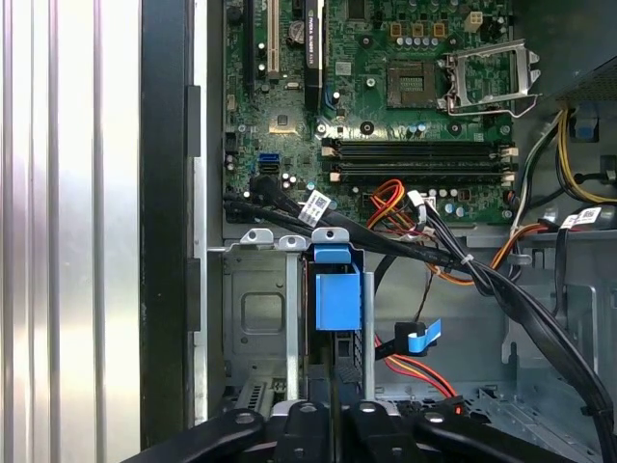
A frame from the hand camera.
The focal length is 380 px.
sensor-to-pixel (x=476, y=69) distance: 32.4 centimetres
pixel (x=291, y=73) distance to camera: 32.1 centimetres
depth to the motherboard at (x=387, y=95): 32.2 centimetres
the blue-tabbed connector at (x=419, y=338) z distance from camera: 15.3 centimetres
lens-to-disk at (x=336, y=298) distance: 17.8 centimetres
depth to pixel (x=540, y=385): 29.2 centimetres
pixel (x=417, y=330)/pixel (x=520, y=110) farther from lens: pixel (x=520, y=110)
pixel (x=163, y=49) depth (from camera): 16.3 centimetres
